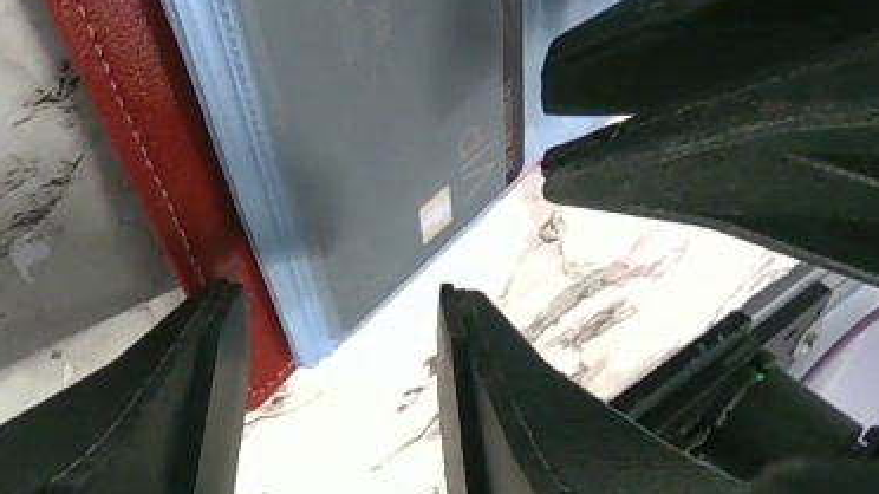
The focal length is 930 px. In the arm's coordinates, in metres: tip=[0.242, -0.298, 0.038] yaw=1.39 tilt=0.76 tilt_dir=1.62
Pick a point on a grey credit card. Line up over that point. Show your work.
Grey credit card: pixel (379, 1)
Where the gripper would land: (295, 269)
Error right in the image: about 0.020 m
Error up in the image: about 0.043 m
Image right, in the arm's axes = (cos(yaw), sin(yaw)) = (cos(1.39), sin(1.39)) = (0.180, 0.984)
Image up, in the arm's axes = (-sin(yaw), cos(yaw)) = (-0.984, 0.180)
Move = error right * image right + error up * image up = 0.020 * (0.180, 0.984) + 0.043 * (-0.984, 0.180) = (-0.039, 0.027) m
Goal = tip + move = (0.242, -0.298) + (-0.039, 0.027) = (0.203, -0.271) m
Distance to move = sqrt((-0.039)^2 + 0.027^2) = 0.047 m
Lined up before the move (within 0.02 m)? 0.047 >= 0.02, so no
